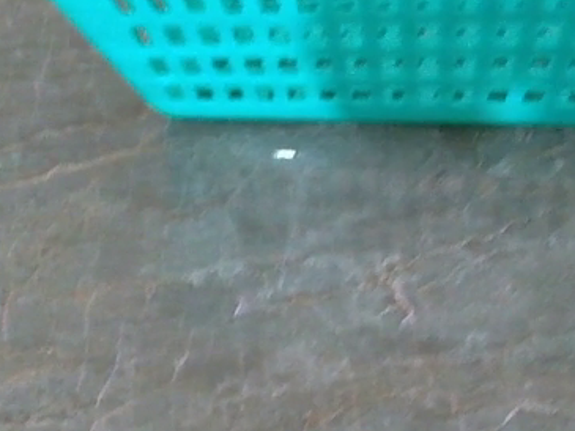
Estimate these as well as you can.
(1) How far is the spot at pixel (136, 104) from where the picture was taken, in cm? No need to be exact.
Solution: It's roughly 25cm from the lens.
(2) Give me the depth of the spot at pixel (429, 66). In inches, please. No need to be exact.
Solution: It's roughly 7in from the lens.
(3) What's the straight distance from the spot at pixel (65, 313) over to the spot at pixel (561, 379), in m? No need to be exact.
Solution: That's roughly 0.14m.
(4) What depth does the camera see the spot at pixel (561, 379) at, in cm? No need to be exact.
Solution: Approximately 15cm.
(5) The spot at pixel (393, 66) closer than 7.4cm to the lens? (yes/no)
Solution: no
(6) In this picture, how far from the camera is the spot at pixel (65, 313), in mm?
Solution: Around 188mm.
